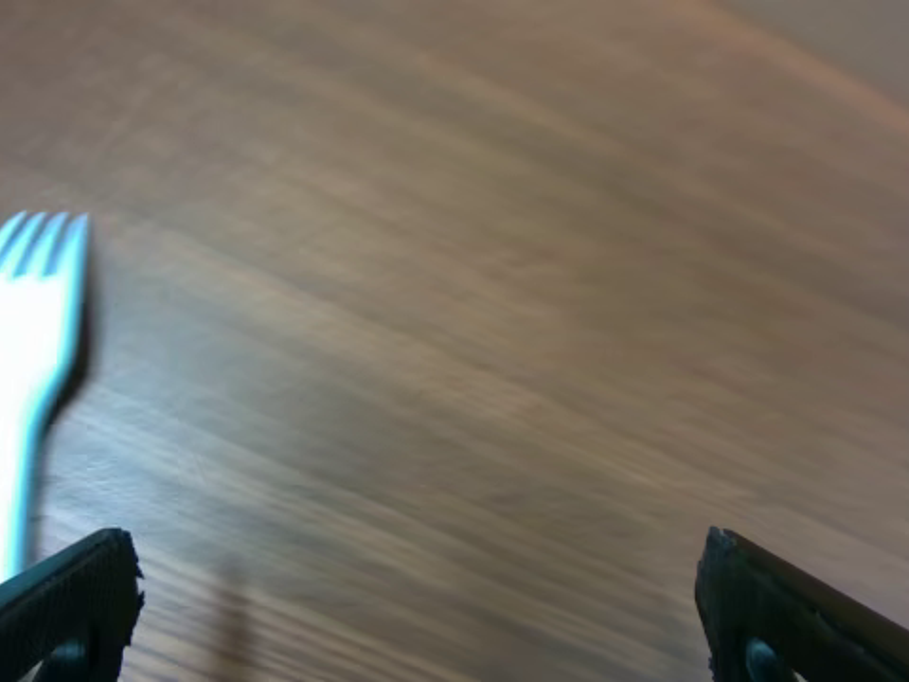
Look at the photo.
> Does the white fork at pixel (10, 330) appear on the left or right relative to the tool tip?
Left.
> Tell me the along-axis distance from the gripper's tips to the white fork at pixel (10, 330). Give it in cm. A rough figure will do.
6 cm.
